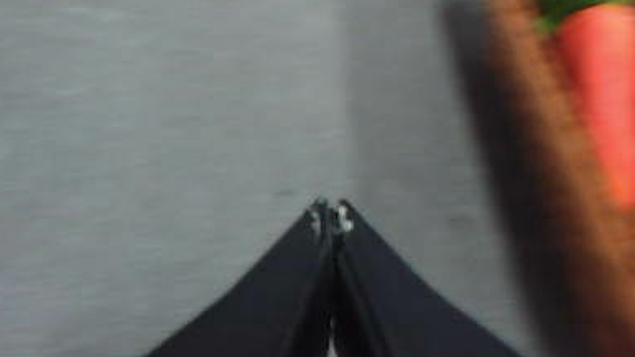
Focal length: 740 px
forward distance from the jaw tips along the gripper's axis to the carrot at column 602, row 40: 0.235 m
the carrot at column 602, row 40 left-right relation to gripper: right
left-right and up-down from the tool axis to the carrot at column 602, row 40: 0.128 m to the right, 0.038 m down
